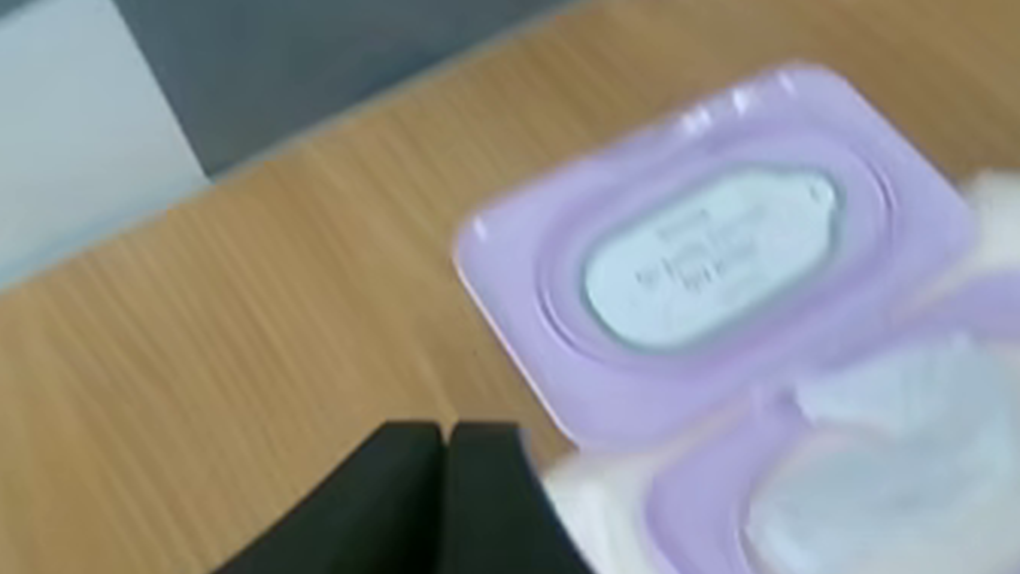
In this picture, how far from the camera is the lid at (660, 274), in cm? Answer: 26.9 cm
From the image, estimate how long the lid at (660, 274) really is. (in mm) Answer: 104 mm
